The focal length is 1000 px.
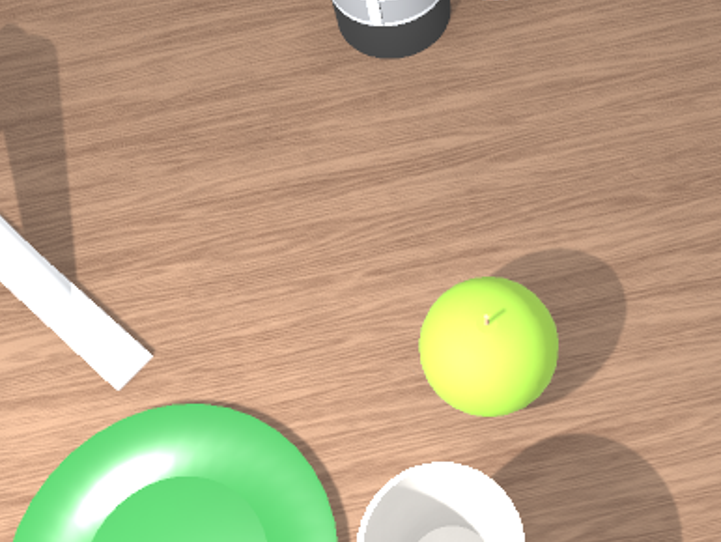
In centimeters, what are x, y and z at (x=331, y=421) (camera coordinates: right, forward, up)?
(-1.8, 63.9, -9.4)

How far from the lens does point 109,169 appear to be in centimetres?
73.8

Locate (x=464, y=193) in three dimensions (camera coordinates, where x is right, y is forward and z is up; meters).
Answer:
(0.072, 0.690, 0.054)

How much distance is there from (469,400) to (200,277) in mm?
218

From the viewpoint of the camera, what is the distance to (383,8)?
0.689 metres

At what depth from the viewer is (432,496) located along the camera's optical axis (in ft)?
1.813

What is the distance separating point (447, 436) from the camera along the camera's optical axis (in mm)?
624

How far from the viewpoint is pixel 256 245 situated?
69.6cm

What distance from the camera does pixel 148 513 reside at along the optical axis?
0.629 metres

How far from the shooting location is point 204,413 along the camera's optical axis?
638 millimetres

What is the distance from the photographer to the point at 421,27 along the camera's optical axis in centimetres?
71.8

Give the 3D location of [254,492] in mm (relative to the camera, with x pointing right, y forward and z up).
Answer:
(-63, 621, -133)

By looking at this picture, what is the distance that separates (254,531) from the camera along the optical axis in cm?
61.4
